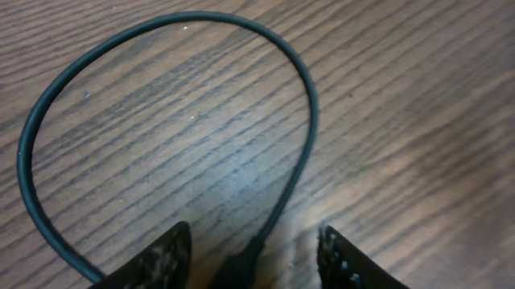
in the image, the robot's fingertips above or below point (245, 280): above
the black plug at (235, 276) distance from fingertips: 2.7 cm
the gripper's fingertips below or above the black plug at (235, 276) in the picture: above
